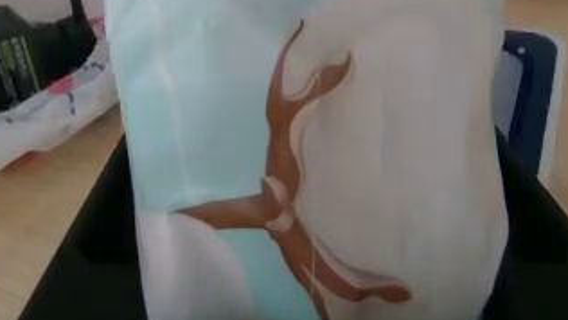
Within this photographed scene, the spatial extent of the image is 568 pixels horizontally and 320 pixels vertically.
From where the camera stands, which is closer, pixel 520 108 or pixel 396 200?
pixel 396 200

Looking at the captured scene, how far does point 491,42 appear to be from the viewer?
7.6cm

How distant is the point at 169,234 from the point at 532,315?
0.046 meters

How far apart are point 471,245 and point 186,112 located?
0.127ft

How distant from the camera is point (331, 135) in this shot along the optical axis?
0.070 meters

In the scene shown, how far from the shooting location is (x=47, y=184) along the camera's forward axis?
30.1cm

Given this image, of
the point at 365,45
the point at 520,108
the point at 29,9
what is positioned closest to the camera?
the point at 365,45

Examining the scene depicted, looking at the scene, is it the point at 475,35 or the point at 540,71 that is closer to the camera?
the point at 475,35

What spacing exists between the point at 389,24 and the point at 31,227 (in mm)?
251

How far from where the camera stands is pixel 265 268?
73mm

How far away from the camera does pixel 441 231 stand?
0.073 m

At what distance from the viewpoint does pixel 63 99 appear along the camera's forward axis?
309mm

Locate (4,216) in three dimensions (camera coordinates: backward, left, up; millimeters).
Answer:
(-284, 136, -27)

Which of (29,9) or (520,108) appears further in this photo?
(29,9)

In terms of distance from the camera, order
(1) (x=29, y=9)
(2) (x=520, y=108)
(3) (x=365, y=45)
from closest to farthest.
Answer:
(3) (x=365, y=45) < (2) (x=520, y=108) < (1) (x=29, y=9)

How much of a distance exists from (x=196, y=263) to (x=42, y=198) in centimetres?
24.6

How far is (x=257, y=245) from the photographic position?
72 millimetres

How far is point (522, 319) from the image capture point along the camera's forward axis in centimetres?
7.4

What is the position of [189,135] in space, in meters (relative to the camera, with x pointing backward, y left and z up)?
(-0.073, 0.012, 0.003)

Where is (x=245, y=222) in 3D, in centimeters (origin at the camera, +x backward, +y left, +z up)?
(-7.2, 0.5, -0.7)

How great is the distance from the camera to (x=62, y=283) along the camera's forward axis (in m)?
0.081
